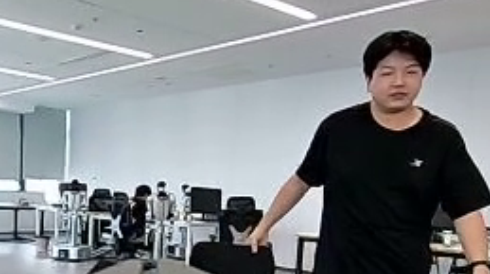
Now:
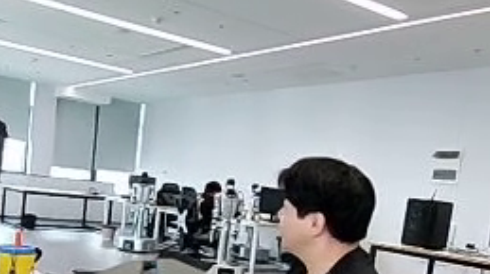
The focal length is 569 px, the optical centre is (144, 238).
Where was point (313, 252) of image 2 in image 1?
moved
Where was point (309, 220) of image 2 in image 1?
moved
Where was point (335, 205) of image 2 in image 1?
moved
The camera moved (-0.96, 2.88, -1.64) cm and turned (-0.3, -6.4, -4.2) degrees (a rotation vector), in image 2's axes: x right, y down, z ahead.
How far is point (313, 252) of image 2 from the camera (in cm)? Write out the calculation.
Same point in image 1: it moved, so can't triangulate
Depth ~ 136.2 cm
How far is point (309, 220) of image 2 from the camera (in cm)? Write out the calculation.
Same point in image 1: it moved, so can't triangulate
Depth ~ 134.4 cm
